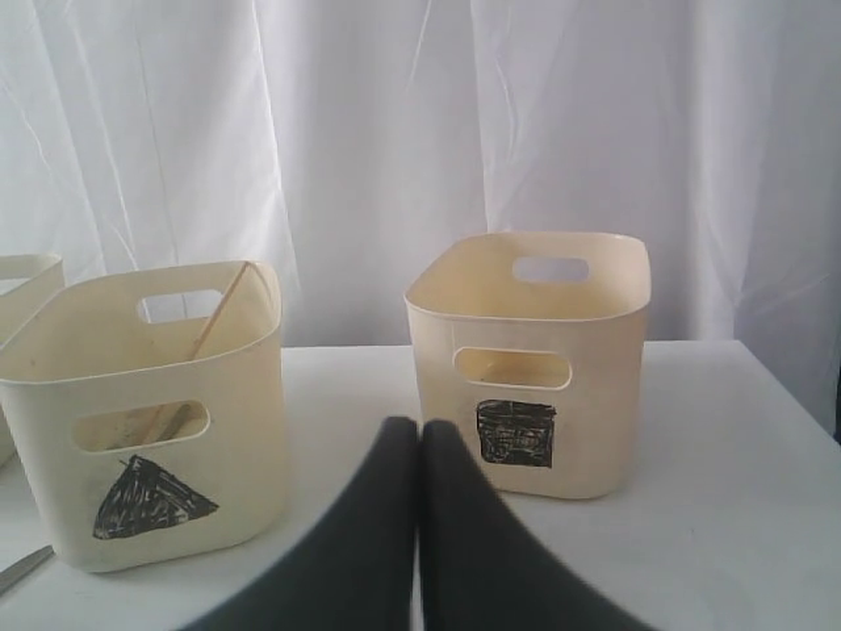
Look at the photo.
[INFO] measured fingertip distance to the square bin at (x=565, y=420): 347 mm.
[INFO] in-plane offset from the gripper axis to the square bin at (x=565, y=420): 105 mm right / 167 mm down.
